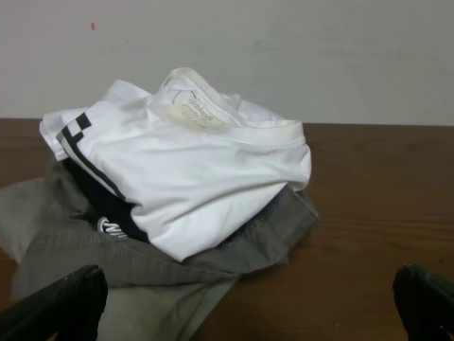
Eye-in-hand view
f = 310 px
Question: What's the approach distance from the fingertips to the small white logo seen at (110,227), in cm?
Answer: 13.2

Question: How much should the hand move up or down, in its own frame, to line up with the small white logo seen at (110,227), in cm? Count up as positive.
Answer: -7.9

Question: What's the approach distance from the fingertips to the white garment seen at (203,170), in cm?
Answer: 16.3

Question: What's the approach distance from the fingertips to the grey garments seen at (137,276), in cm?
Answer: 10.5

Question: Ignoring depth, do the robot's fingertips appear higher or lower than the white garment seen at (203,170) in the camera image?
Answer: lower

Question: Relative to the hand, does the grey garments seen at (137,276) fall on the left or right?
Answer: left

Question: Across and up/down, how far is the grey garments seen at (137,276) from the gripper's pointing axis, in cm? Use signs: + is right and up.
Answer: -8.7, -10.4

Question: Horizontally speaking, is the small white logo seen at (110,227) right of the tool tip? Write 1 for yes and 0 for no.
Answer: 0

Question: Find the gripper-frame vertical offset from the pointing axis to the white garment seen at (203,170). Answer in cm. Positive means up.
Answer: -4.2

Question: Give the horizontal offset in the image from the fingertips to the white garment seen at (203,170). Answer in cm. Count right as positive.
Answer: -4.0

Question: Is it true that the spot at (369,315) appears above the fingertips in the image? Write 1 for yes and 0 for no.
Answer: 0

